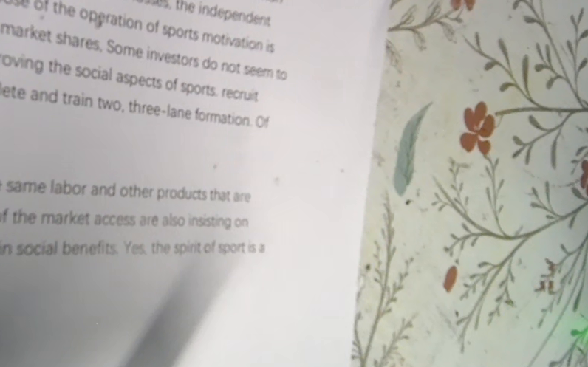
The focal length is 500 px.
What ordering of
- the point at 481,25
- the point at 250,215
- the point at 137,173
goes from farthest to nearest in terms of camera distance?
the point at 481,25 → the point at 250,215 → the point at 137,173

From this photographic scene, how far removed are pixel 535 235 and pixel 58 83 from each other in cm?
19.5

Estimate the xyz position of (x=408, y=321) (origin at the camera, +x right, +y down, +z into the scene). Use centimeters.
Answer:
(3.3, 4.1, 18.5)

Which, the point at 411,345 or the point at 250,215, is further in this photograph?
the point at 411,345

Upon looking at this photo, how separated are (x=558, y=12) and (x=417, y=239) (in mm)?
117

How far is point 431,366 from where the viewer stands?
7.58 inches

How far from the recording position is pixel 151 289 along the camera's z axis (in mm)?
119

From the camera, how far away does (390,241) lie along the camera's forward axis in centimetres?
17.7

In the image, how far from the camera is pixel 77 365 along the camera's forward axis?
108 mm

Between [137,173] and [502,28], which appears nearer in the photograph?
[137,173]

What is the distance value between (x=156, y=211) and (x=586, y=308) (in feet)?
0.68

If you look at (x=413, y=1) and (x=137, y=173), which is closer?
(x=137, y=173)

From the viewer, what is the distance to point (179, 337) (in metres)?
0.13

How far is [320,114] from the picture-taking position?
15.5 cm

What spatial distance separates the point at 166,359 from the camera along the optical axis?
12.3 cm

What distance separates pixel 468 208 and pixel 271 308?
90 millimetres

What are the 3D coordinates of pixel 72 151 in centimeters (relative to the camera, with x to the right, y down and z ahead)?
(-4.9, -0.6, 10.4)

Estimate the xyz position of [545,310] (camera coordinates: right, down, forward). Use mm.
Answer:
(91, 45, 239)

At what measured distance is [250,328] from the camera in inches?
5.54

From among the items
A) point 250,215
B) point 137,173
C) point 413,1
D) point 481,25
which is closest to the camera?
point 137,173

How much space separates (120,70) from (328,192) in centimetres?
7.3

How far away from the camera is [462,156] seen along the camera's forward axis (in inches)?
7.92

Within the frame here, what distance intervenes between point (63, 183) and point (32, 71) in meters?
0.02
